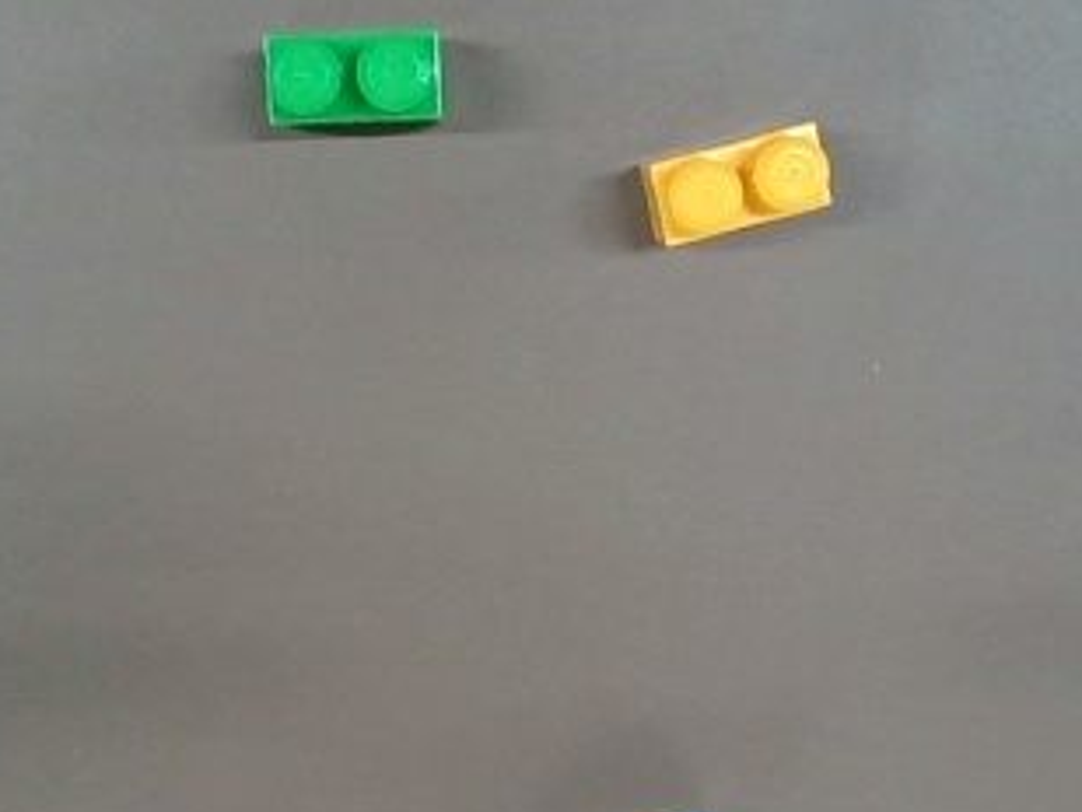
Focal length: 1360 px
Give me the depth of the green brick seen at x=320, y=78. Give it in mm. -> That's 469 mm.
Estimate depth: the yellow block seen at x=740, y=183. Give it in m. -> 0.482 m.
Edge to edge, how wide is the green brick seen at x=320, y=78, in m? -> Close to 0.031 m.
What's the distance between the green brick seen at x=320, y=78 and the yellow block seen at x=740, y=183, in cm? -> The distance is about 15.2 cm.
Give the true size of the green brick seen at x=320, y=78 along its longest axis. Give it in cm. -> Probably 5.9 cm.
